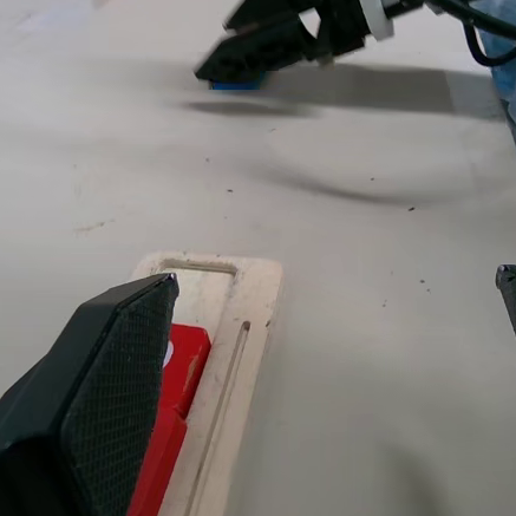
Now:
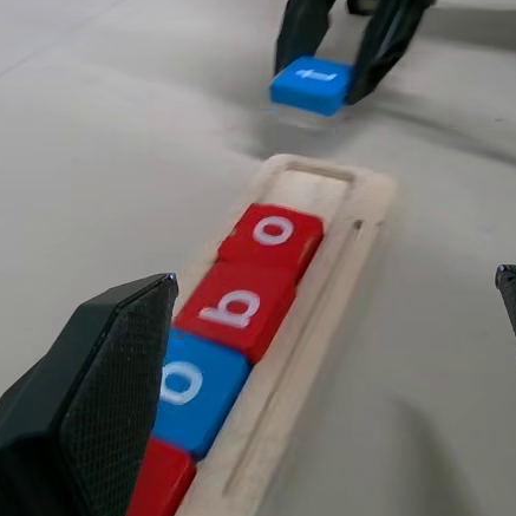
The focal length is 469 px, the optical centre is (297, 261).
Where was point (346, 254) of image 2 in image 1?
[237, 365]
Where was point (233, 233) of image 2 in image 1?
hidden
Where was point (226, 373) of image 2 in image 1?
out of view
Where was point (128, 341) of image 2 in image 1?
on the gripper
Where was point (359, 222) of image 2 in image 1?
[247, 324]
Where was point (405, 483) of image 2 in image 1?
out of view
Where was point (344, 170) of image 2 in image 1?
[223, 263]
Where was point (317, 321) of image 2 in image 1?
[213, 459]
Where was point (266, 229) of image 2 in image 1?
hidden
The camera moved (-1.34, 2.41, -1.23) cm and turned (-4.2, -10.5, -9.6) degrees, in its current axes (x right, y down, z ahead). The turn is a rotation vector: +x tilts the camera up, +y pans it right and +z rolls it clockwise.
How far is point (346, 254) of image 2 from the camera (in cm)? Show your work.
Same point in image 1: (237, 365)
Lens distortion: small
With the camera's turn undone = (237, 365) rotated by (4.2, 10.5, 9.6) degrees = (310, 325)
Disparity in y = 325 - 254 = 71 px
Pixels from centre = 325 - 261 = 64 px
Depth = (focal length * move down - pixels from centre * move ahead) / disparity = (469 * 2.41 - 64 * (-1.23)) / 71 = (1130.29 - (-78.72)) / 71 = 1209.01 / 71 = 17.0 cm
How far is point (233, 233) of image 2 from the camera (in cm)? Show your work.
Same point in image 1: hidden, so can't triangulate
Estimated depth: about 17.1 cm
